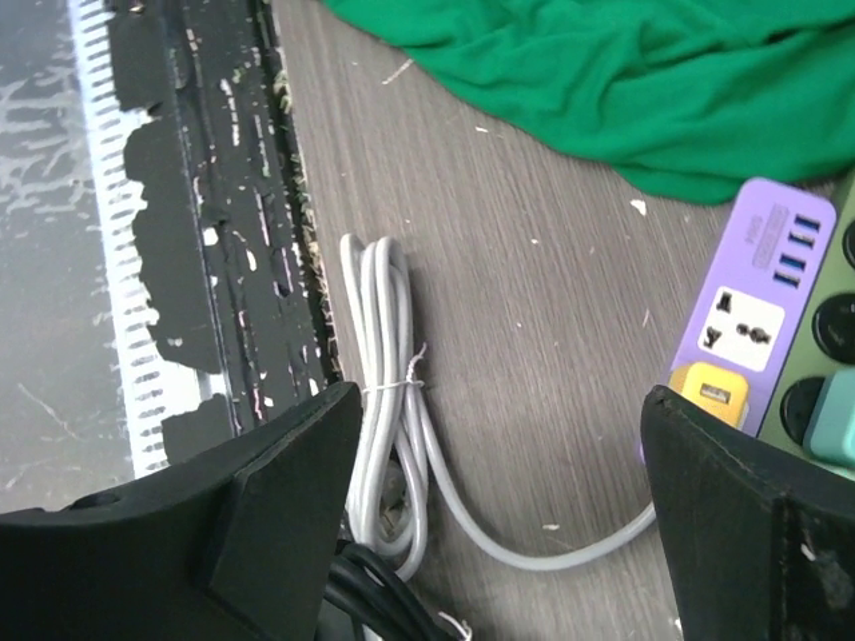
[request] Shove the mustard-yellow USB plug seen at (714,387) away from the white strip seen at (163,394): does it go right or left in this picture?
[reply] right
[request] Which side edge of the image does the mustard-yellow USB plug seen at (714,387) manage to be nearer to than the white strip seen at (163,394), right or left?
[reply] right
[request] If air were blown at the purple power strip seen at (754,297) from the photo's middle outward, which way would the purple power strip seen at (754,297) be pushed, left or right?
[reply] right
[request] Does the white strip seen at (163,394) fall short of being as far from the camera as the mustard-yellow USB plug seen at (714,387)?
[reply] no
